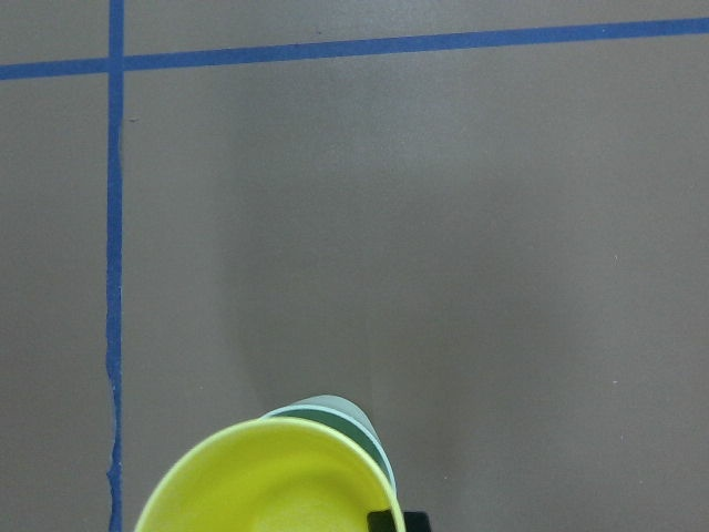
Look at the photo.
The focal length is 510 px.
- Estimate the depth separation of the point at (x=37, y=453) relative to the point at (x=249, y=428). Give it in cm.
- Approx. 13.7 cm
- Find the depth of the yellow cup located at (x=267, y=482). Give it in cm.
- Approx. 20.0 cm
- What's the distance to the point at (x=538, y=63) from the camera position (cm)?
- Approx. 31.8 cm
- Tell me how far into the scene the point at (x=193, y=75) sits, measured from the camera. Give it in cm.
- Approx. 32.8 cm
- what is distance of the point at (x=214, y=217) to the camera
Give it in cm.
- Approx. 31.9 cm
- Estimate the distance from the camera to the point at (x=349, y=136). Give it in cm.
- Approx. 32.0 cm
- Is the camera more than 20 cm away from the point at (x=71, y=473)?
- Yes
